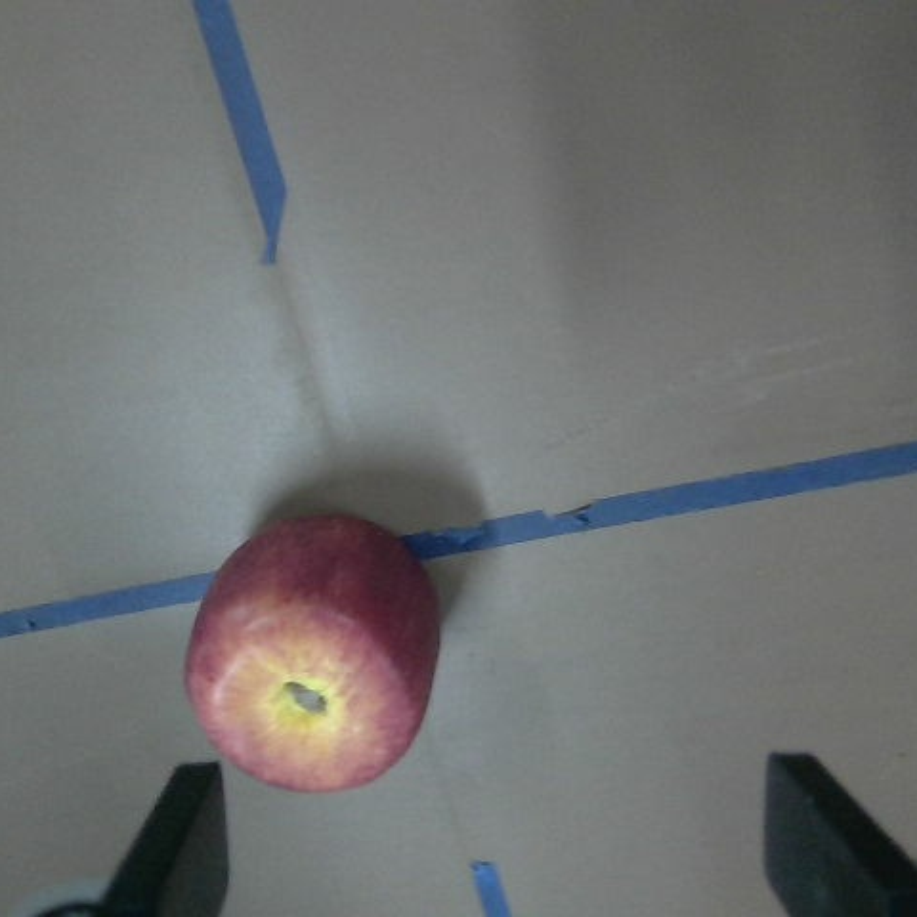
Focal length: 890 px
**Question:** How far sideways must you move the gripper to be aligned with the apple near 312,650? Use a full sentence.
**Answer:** The horizontal offset in the image from the tool tip to the apple near 312,650 is 4.2 centimeters to the left.

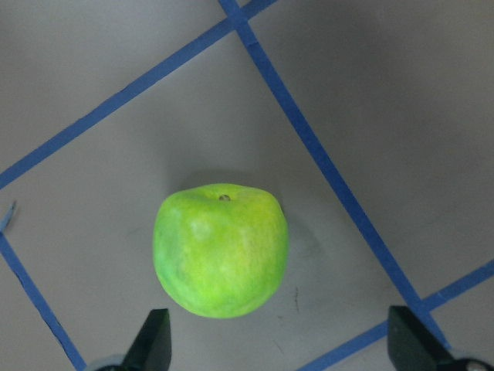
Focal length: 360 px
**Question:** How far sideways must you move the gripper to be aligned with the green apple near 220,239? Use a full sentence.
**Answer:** The horizontal offset in the image from the tool tip to the green apple near 220,239 is 2.8 centimeters to the left.

